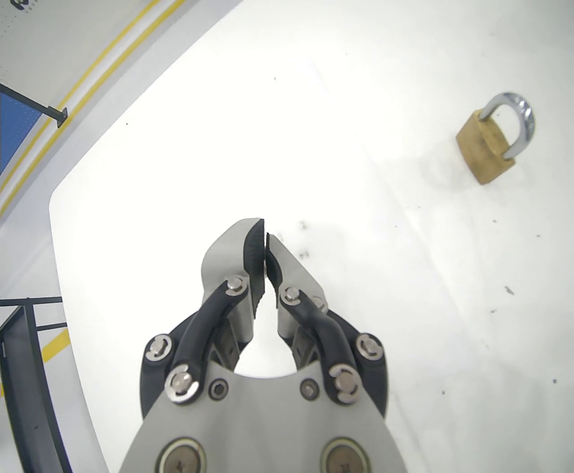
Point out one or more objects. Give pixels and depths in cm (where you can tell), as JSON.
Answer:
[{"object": "small brass padlock", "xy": [489, 144], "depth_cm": 13.1}, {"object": "black metal rack", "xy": [22, 354]}]

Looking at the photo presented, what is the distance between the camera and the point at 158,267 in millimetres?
253

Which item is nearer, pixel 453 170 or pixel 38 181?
pixel 453 170

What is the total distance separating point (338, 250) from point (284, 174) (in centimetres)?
9.1

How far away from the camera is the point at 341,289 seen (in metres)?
0.180

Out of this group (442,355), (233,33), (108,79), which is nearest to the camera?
(442,355)

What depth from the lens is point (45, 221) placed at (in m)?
1.505

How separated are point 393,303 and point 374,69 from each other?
0.711ft

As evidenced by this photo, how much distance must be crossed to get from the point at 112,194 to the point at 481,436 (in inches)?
18.55

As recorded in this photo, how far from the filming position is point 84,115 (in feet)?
4.828

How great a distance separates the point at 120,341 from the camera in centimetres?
26.0

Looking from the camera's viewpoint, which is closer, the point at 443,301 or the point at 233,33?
the point at 443,301

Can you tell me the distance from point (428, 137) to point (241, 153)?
0.177 metres

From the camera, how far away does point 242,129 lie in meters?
0.238

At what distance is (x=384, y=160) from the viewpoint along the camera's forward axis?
0.598 feet

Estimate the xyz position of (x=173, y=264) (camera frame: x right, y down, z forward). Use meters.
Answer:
(-0.113, 0.029, 0.245)

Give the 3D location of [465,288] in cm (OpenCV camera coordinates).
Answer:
(14.3, 3.7, 15.1)

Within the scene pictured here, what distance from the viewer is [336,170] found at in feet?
0.640
